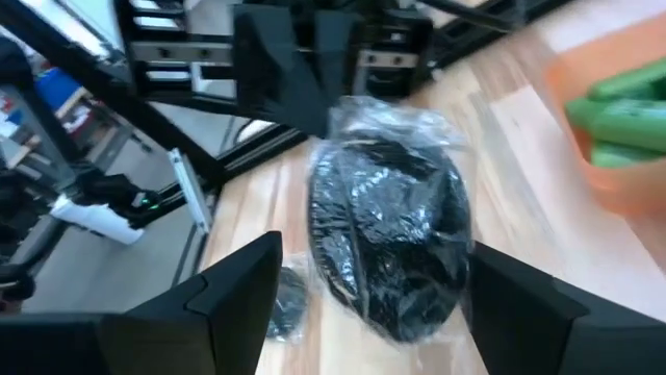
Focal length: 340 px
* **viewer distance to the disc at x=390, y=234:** 3.7 inches
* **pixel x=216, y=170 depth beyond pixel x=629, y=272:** 15.7 inches
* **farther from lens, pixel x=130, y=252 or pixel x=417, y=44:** Pixel x=130, y=252
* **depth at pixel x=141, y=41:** 7.1 inches
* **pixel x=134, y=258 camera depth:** 93.8 inches
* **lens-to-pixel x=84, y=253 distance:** 116.1 inches
